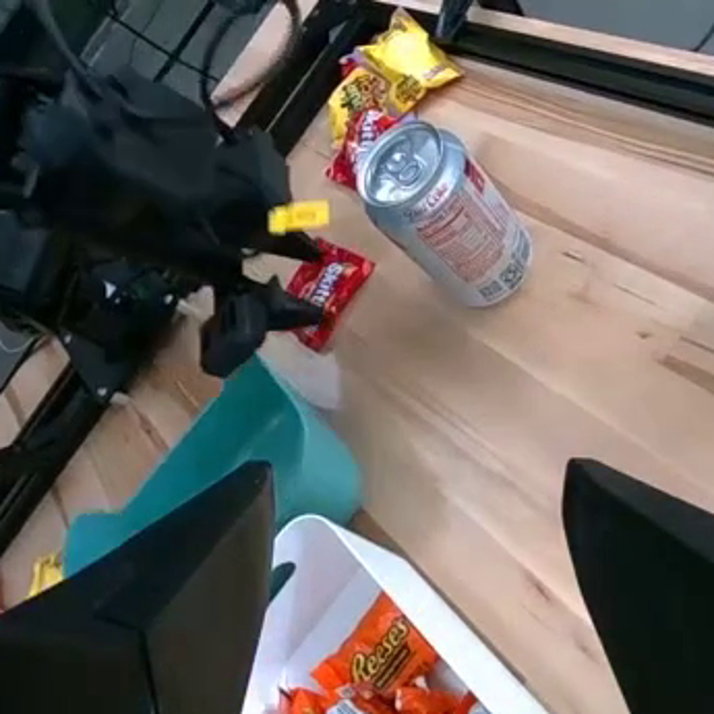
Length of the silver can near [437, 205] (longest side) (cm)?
Looks like 12.5 cm.
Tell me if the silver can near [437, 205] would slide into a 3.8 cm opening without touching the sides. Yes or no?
no
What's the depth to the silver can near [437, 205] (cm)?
The silver can near [437, 205] sits about 35.6 cm away.
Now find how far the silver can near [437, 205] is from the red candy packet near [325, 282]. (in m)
Best guess: 0.191 m.
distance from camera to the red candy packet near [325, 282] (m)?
Depth: 0.534 m.
